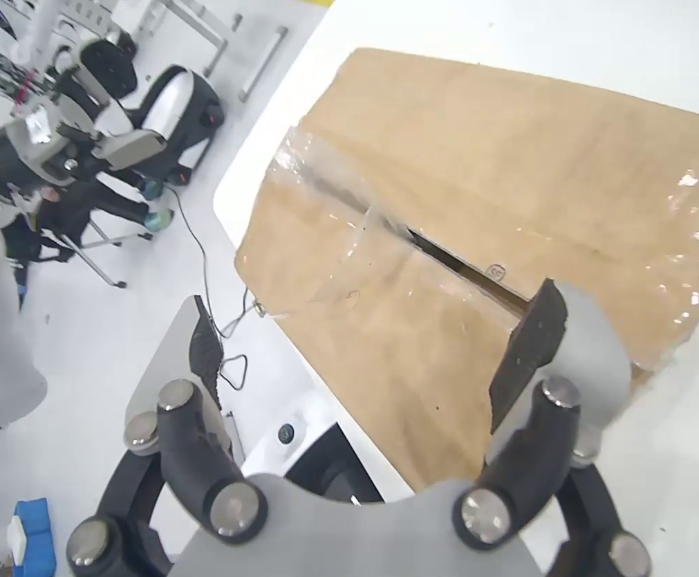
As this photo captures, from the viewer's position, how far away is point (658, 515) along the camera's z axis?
0.730 feet

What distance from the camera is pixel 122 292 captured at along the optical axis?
240.8cm

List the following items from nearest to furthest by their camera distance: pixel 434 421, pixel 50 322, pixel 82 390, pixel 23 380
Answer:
pixel 434 421 → pixel 23 380 → pixel 82 390 → pixel 50 322

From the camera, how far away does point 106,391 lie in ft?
7.282

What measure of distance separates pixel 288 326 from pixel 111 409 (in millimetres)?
2494

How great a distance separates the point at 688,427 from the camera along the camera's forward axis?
0.729 ft

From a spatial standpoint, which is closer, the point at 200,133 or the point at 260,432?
the point at 260,432

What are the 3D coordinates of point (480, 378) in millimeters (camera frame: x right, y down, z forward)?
(67, 48, 170)

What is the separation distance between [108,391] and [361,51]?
2.671 m

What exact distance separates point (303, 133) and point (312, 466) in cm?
76.8

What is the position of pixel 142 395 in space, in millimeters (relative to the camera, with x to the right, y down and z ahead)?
(-54, 28, 86)

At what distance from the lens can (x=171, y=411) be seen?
0.252ft

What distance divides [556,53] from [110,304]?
2.952 meters

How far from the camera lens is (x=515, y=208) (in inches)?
6.77

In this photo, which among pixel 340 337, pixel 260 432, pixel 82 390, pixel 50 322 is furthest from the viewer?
pixel 50 322

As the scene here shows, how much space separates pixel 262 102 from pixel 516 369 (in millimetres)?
2110

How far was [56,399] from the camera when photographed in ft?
8.969

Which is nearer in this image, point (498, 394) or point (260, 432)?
point (498, 394)

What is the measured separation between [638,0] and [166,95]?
2.267 meters

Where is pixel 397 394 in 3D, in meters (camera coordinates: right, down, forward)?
(0.027, 0.065, 0.200)

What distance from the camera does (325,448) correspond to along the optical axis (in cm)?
78.9

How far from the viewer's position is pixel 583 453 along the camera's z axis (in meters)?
0.073
